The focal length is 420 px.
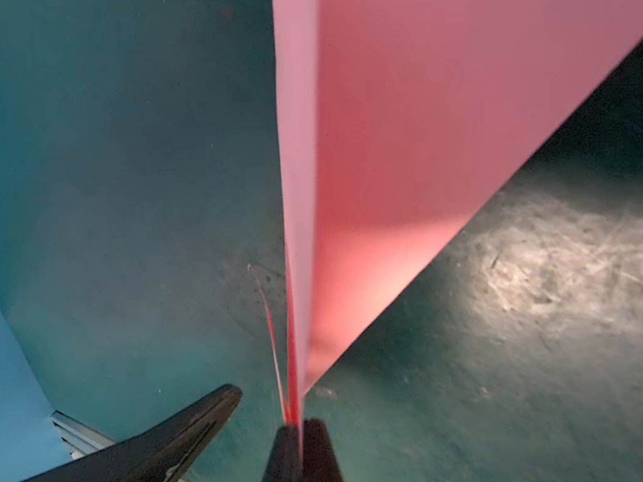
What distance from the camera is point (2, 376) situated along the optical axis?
633 millimetres

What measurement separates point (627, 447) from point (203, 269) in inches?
7.14

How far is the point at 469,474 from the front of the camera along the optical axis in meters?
0.175

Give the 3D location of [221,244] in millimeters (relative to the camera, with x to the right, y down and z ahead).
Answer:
(-50, 1, 205)

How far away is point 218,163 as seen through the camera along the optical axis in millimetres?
181

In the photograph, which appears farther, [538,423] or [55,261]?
[55,261]

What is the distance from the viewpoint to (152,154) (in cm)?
20.6

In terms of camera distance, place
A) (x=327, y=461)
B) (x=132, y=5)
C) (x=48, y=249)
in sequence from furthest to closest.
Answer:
(x=48, y=249), (x=132, y=5), (x=327, y=461)

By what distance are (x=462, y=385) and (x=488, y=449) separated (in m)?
0.027

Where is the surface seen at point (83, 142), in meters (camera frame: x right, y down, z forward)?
(-0.146, -0.057, 0.243)

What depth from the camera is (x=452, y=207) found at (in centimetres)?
12.6

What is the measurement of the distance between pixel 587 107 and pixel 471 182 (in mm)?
31

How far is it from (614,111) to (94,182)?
0.861 feet

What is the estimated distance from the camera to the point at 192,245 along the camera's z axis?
0.720 ft

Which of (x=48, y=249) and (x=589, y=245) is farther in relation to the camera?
(x=48, y=249)

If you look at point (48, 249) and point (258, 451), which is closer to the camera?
point (258, 451)

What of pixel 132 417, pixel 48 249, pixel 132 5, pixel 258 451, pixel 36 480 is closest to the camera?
pixel 36 480

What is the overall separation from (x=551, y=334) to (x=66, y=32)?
251mm

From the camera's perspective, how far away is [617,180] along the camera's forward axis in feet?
0.341

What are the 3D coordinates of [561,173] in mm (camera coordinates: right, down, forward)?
(60, -16, 110)

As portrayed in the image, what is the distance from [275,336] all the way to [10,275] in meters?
0.444

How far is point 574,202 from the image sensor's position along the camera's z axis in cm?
11.1

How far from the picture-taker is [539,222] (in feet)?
0.386
